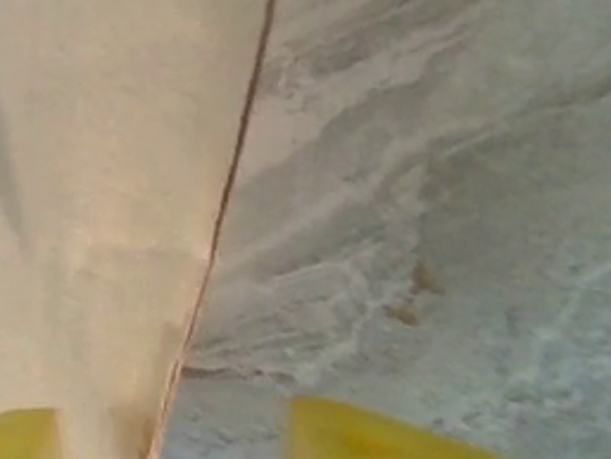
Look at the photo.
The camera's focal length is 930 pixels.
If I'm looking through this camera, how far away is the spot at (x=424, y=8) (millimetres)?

100

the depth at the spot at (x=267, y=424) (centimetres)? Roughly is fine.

16

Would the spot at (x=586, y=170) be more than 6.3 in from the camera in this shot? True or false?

False

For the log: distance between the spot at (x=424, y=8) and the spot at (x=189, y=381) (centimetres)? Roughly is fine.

9

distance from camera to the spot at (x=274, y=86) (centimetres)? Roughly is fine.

12

